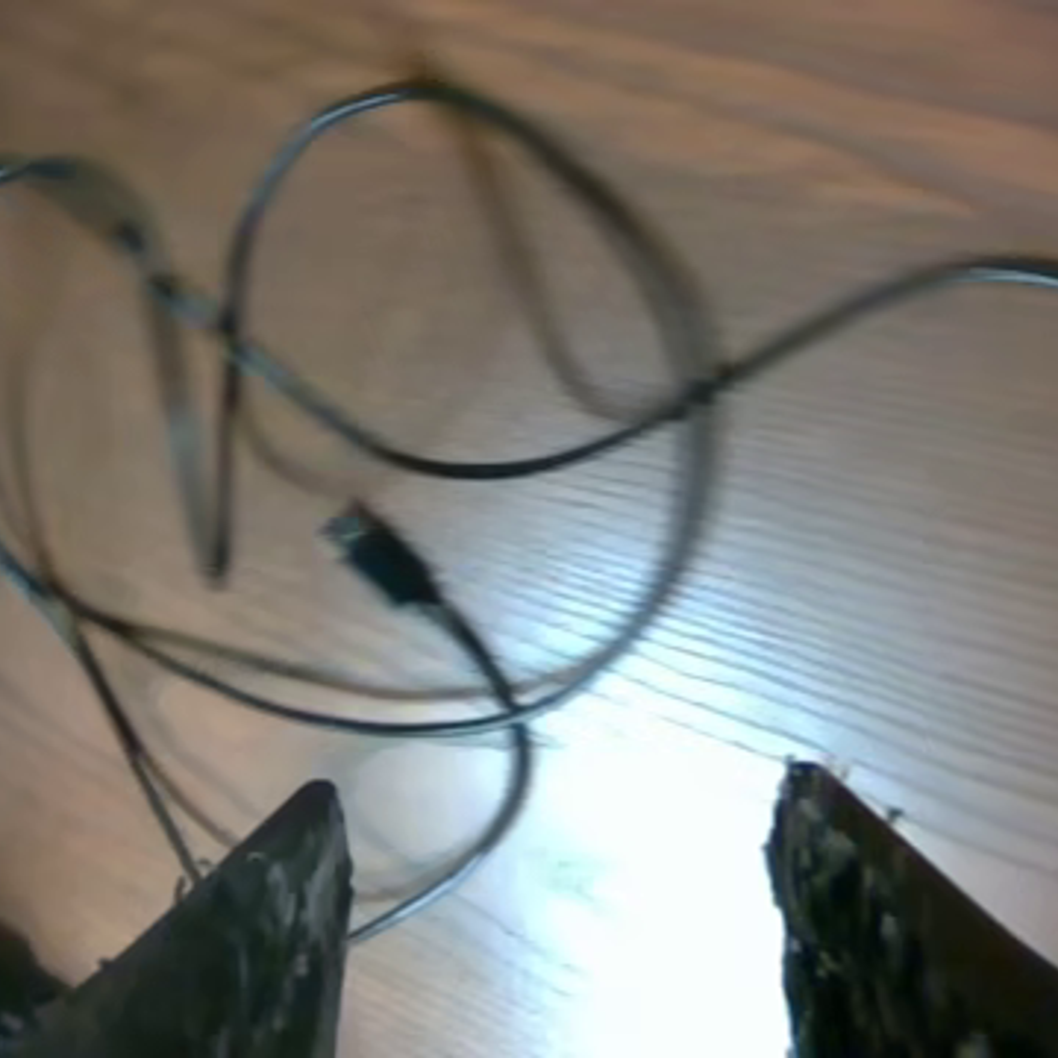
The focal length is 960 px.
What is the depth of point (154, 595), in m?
0.368
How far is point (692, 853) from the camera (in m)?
0.300
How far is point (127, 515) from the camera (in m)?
0.366
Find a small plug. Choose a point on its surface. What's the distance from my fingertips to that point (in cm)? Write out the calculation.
Where the fingertips would meet: pixel (536, 875), depth ≈ 9.5 cm
Small plug: pixel (374, 548), depth ≈ 32.5 cm
Ahead = object depth - fingertip depth = 32.5 - 9.5 = 23.0 cm
Right of the fingertips ≈ -5.5 cm
Down from the fingertips ≈ -2.7 cm
Total distance = √(ahead² + right² + down²) = √(23.0² + (-5.5)² + (-2.7)²) = 23.8 cm
